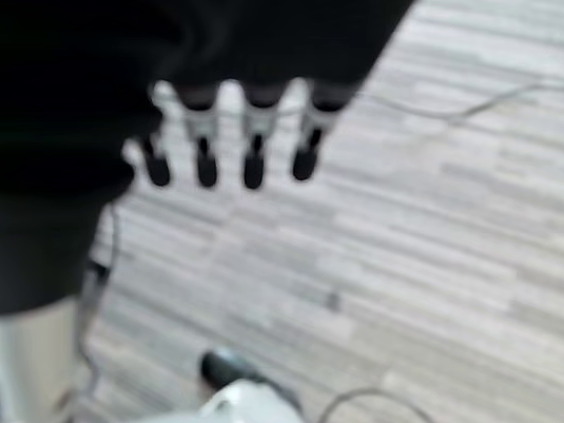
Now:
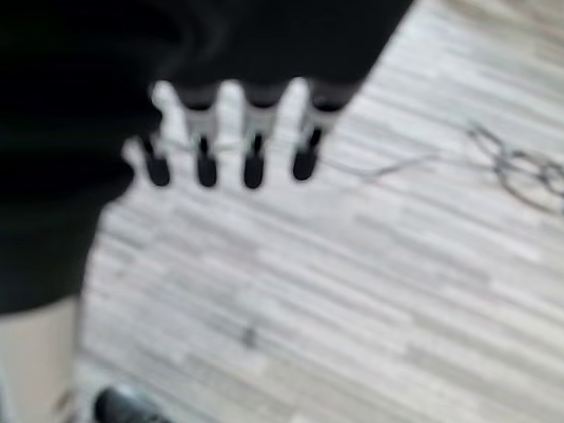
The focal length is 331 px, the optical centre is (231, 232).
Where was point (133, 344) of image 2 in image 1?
[225, 312]
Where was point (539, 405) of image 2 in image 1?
out of view
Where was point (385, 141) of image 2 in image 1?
[473, 75]
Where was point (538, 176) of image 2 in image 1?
out of view
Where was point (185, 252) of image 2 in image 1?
[261, 224]
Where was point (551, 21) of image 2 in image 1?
out of view
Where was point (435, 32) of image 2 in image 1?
out of view
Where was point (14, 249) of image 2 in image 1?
on the gripper
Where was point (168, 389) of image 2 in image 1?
[261, 352]
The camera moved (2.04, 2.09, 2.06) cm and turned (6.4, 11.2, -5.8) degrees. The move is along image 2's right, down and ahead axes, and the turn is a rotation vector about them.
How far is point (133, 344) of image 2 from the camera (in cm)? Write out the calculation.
Match in image 1: (225, 312)
Lens distortion: small
Corrected for the turn = (225, 312) rotated by (-6.4, -11.2, 5.8) degrees = (147, 351)
Parallax in x = 147 - 133 = 14 px
Pixels from centre = 147 - 231 = -84 px
Depth = (focal length × move right - pixels from centre × move ahead) / parallax = (331 × 2.04 - (-84) × 2.06) / 14 = (675.24 - (-173.04)) / 14 = 848.28 / 14 = 60.6 cm
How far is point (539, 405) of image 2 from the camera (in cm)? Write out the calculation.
Match in image 1: out of view, so can't triangulate
Depth by eye ≈ 59.4 cm
